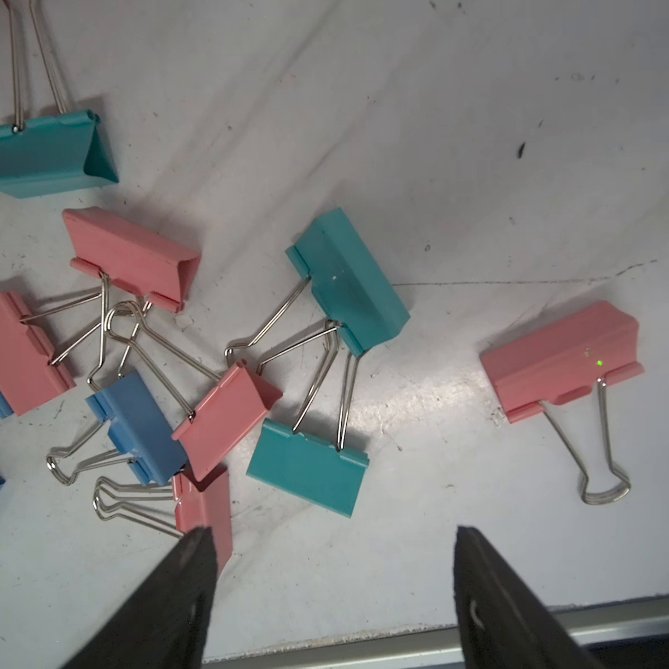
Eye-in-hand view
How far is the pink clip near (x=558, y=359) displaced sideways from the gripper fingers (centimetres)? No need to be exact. right 8 cm
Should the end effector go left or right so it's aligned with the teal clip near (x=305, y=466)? left
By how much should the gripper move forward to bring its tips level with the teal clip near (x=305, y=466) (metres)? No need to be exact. 0.06 m
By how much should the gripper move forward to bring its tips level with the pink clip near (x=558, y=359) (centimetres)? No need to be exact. 6 cm
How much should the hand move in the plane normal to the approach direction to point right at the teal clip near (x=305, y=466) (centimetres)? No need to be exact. left 1 cm; down 3 cm
